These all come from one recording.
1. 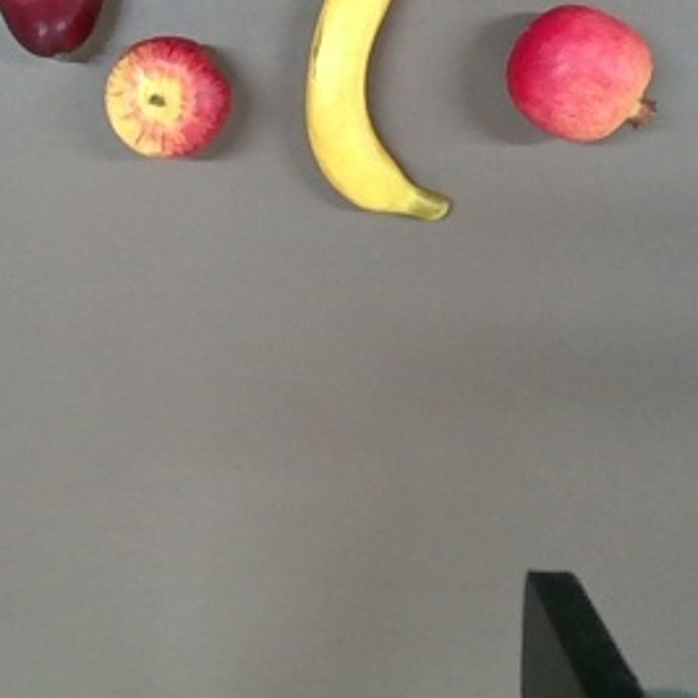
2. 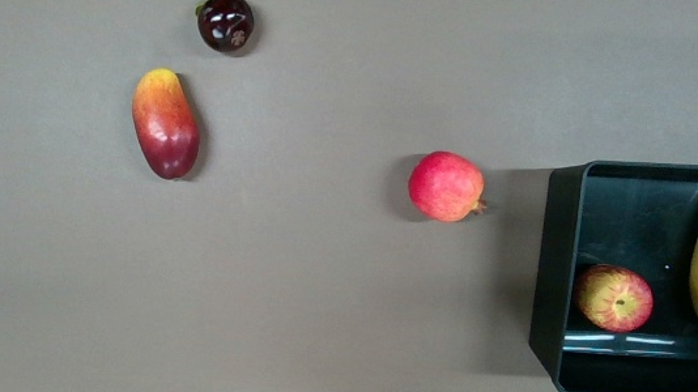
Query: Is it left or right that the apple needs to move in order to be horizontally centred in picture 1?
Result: right
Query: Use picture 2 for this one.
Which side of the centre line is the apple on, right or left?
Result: right
